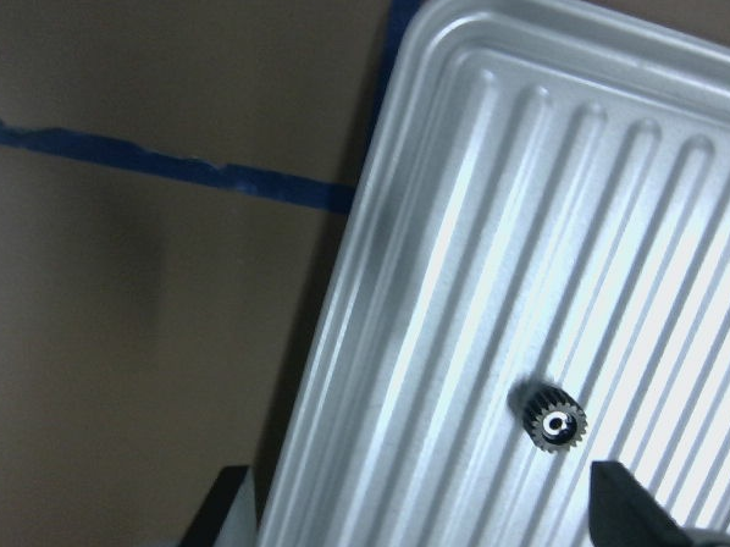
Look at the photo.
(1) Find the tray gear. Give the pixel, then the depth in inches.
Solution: (554, 423), 8 inches
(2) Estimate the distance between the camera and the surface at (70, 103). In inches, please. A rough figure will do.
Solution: 8 inches
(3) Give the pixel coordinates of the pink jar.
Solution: not visible
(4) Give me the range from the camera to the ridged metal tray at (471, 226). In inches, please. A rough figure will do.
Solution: 8 inches
